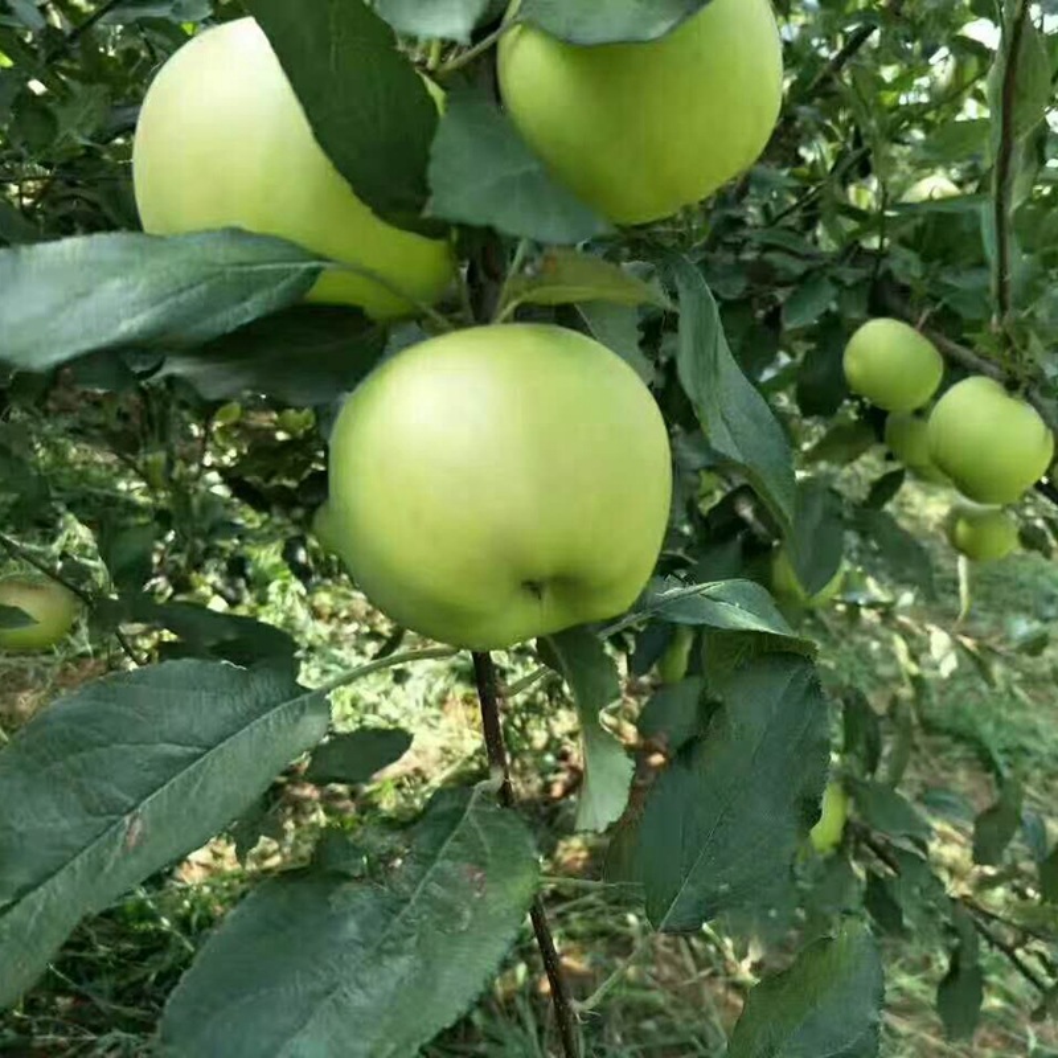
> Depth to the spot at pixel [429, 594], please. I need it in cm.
46.7
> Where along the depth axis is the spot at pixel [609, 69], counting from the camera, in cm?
45.4
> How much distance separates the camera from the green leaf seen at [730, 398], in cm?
51.8
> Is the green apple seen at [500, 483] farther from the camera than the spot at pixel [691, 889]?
No
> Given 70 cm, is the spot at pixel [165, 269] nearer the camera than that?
Yes
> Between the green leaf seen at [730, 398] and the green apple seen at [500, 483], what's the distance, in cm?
9.5
